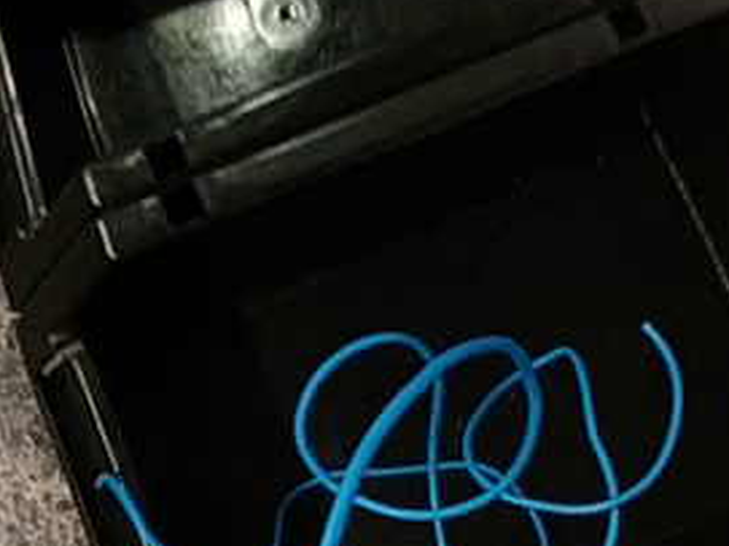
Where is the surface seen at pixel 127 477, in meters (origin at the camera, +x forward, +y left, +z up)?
(0.188, 0.049, -0.044)

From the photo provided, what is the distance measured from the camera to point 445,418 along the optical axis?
0.229 meters

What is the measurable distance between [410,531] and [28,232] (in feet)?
0.381

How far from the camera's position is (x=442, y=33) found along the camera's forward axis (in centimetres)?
16.5

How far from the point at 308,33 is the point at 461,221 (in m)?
0.068

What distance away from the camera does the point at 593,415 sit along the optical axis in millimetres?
227

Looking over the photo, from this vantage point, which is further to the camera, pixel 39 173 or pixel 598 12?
pixel 39 173

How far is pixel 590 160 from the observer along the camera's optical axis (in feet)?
0.771

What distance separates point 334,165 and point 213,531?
0.105 meters

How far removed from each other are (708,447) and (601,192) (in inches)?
2.85

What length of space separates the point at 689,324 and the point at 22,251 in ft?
0.536

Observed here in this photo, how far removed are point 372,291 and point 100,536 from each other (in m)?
0.090

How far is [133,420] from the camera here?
0.650ft

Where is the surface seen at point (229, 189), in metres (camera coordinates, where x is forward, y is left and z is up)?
(0.162, 0.024, 0.015)

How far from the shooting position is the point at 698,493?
22.2 centimetres

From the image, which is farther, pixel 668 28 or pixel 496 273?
pixel 496 273

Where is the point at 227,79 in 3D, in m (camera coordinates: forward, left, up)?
(0.248, 0.038, 0.053)

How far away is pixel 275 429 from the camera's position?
0.231 meters

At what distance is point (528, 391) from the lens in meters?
0.228

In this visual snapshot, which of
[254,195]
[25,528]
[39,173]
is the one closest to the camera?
[254,195]

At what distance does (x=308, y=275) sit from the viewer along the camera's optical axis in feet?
0.758

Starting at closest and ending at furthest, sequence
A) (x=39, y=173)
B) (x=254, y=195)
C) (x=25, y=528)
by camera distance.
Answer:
(x=254, y=195) < (x=39, y=173) < (x=25, y=528)
